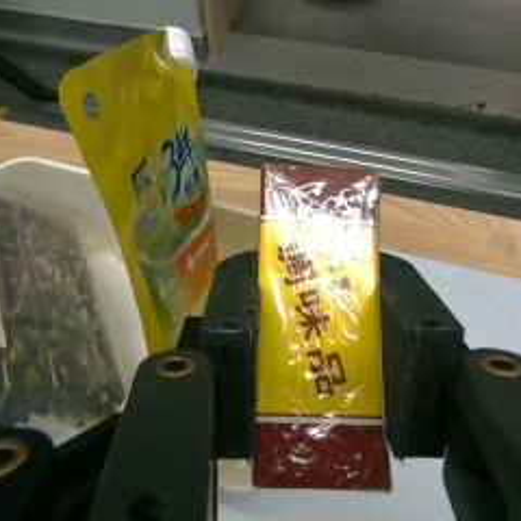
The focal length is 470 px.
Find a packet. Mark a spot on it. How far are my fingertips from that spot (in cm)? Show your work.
Where the fingertips would meet: pixel (305, 287), depth ≈ 11.2 cm
Packet: pixel (322, 448), depth ≈ 8.6 cm
Ahead = object depth − fingertip depth = 8.6 − 11.2 = -2.6 cm
Right of the fingertips ≈ 0.1 cm
Down from the fingertips ≈ 2.8 cm
Total distance = √(ahead² + right² + down²) = √((-2.6)² + 0.1² + 2.8²) = 3.8 cm
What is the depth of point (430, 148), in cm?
124.3
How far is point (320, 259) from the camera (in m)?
0.10
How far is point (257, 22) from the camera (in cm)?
153.5
